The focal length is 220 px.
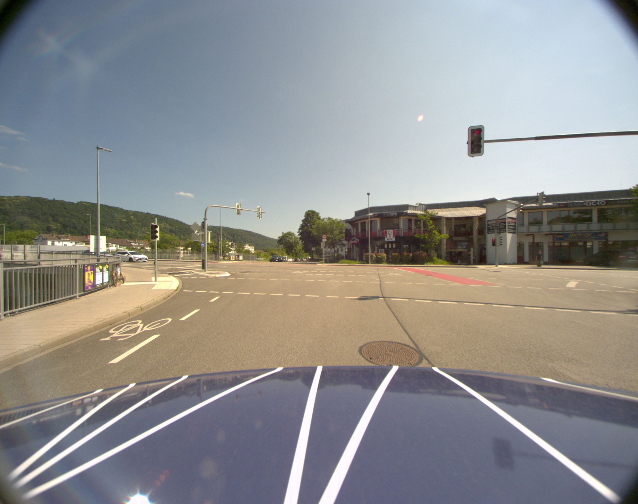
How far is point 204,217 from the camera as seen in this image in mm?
16825

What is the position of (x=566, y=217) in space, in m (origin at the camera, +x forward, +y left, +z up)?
(34.44, -37.90, 5.69)

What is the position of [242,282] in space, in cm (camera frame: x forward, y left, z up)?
(1250, 436, -155)

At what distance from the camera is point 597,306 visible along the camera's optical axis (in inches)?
268

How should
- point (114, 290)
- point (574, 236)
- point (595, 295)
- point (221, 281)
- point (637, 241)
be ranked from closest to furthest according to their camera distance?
point (595, 295)
point (114, 290)
point (221, 281)
point (574, 236)
point (637, 241)

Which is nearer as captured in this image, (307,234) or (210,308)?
(210,308)

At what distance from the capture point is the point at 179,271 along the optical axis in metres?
19.2

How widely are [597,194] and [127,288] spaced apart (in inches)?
1844

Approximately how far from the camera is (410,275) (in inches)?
594

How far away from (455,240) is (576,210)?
1418cm

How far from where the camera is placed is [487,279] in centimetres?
1274

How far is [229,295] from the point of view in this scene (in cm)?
898

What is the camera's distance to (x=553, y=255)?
90.0 ft

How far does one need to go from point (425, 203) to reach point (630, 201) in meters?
21.4

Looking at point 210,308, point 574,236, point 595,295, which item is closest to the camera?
point 210,308

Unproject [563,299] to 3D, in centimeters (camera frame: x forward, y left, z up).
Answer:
(761, -826, -153)

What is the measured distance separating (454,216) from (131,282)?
34.0 m

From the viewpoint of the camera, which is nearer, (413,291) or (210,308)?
(210,308)

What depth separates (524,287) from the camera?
10070mm

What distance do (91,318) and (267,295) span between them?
4783 mm

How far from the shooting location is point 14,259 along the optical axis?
20448mm

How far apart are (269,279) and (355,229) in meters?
35.3

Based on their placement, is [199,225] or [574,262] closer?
[199,225]
